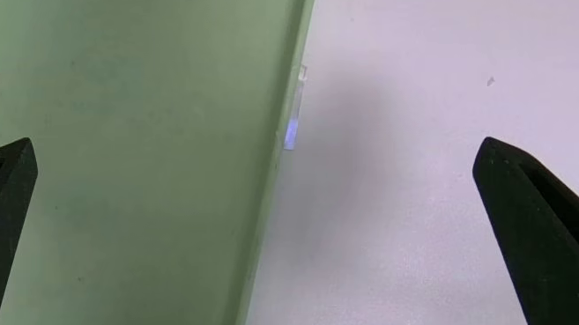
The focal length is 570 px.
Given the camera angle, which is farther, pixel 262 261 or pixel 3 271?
pixel 262 261

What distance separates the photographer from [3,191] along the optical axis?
9.3 cm

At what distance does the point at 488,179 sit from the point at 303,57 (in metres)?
0.104

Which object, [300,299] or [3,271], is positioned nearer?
[3,271]

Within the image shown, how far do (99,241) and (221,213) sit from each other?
0.149 ft

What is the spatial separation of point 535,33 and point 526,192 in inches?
5.06

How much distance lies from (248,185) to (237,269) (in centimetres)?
3.0

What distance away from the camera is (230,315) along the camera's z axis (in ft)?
0.650

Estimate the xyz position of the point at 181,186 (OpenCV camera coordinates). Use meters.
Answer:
(-0.039, 0.008, 0.201)

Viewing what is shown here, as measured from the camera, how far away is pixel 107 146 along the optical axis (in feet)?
0.657

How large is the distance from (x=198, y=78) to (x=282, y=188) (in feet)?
0.161

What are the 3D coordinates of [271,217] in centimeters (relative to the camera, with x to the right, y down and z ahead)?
(-0.7, 1.9, 20.3)

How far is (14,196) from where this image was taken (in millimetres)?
99

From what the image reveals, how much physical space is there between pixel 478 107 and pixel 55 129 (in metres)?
0.150

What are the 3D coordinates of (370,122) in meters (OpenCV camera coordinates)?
(0.027, -0.014, 0.207)

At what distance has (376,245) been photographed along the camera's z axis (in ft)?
0.669

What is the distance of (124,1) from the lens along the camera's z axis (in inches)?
8.06

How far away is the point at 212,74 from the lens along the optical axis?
0.204m

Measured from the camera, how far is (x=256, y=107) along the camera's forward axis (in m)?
0.204

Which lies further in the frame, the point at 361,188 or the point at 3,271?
the point at 361,188

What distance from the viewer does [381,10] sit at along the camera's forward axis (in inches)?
8.32
